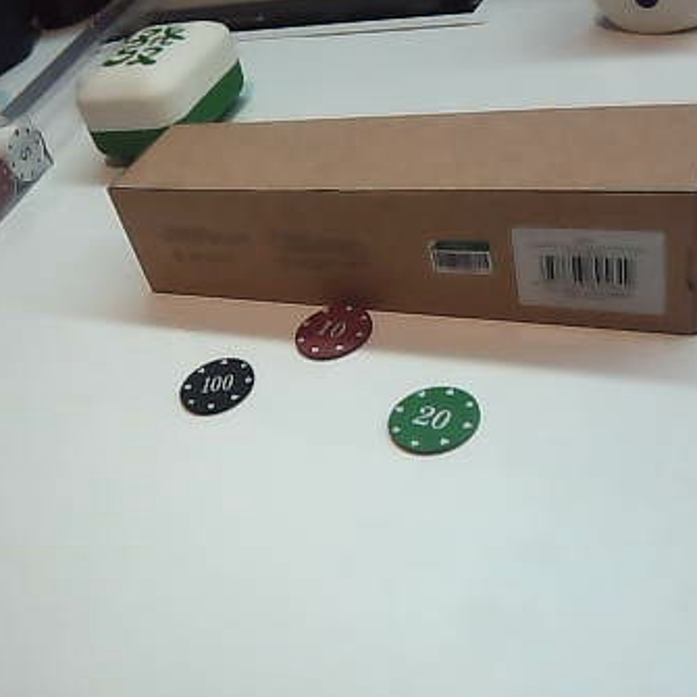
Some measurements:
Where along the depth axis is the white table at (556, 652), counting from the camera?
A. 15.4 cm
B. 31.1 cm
B. 31.1 cm
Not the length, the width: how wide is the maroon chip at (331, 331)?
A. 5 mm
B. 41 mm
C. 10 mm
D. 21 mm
B. 41 mm
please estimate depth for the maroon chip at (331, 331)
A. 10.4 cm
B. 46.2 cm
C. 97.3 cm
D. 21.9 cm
B. 46.2 cm
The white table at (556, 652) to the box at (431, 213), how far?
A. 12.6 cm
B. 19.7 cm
B. 19.7 cm
